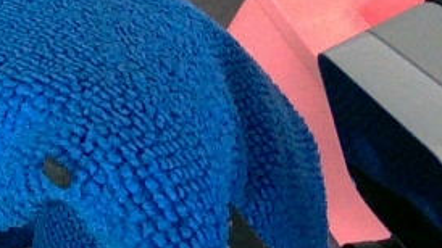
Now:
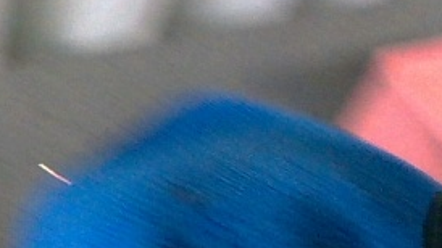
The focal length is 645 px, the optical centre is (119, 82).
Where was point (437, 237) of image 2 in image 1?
on the gripper
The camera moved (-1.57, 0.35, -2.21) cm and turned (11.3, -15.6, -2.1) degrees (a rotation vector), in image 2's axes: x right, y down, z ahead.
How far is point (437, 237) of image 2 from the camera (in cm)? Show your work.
In image 1: it moves with the camera, so can't triangulate
Estimated depth ≈ 9.7 cm
